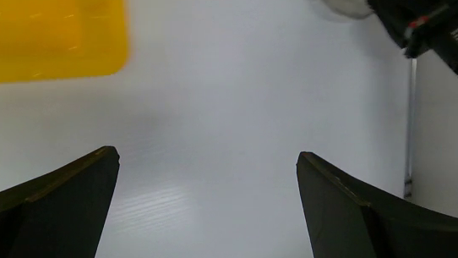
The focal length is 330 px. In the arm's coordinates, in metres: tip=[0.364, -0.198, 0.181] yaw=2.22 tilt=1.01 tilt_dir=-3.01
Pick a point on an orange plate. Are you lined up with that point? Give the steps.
Orange plate: pixel (37, 13)
Where the gripper would land, going straight down: (91, 128)
Error right in the image ≈ -0.041 m
Error up in the image ≈ 0.089 m
Image right, in the arm's axes = (cos(yaw), sin(yaw)) = (cos(2.22), sin(2.22)) = (-0.605, 0.797)
Image up, in the arm's axes = (-sin(yaw), cos(yaw)) = (-0.797, -0.605)
Move = error right · image right + error up · image up = -0.041 · (-0.605, 0.797) + 0.089 · (-0.797, -0.605) = (-0.046, -0.087) m
Target = tip + move = (0.364, -0.198) + (-0.046, -0.087) = (0.318, -0.285) m
Distance to move = √((-0.046)² + (-0.087)²) = 0.098 m
Lined up (within 0.02 m)? 0.098 ≥ 0.02, so no
